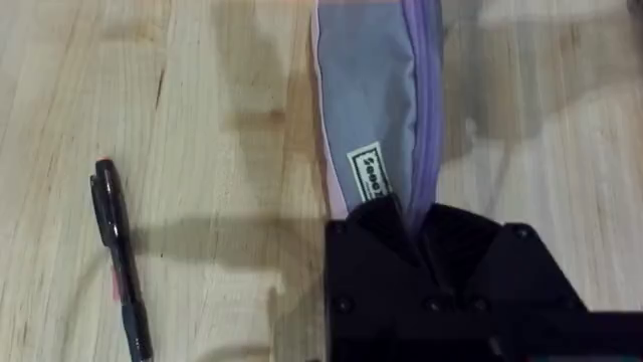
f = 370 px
If I'm looking through this camera, how far away is pixel <195, 111> (millimeters)? No need to be exact.
=> 263 mm
How far does pixel <281, 303> lie from the point of view of this shot (millimeters)? No need to be exact.
=> 241 mm
the depth at pixel <454, 165> (millimeters)? No need to be exact.
=> 281 mm
I'm trying to tell which is farther from the camera, pixel <250, 111> or the small white label at <374, 172>.
=> Pixel <250, 111>
For my depth test, please say which of pixel <340, 120> and pixel <45, 39> is the farther object.
=> Pixel <45, 39>
How far away does pixel <80, 137> sit from the point where this was shot (millimeters)? No need to be exact.
=> 249 mm
Now find how far the small white label at <374, 172> is from pixel <45, 39>. Measure in millimeters. No need to be exact.
=> 252 mm
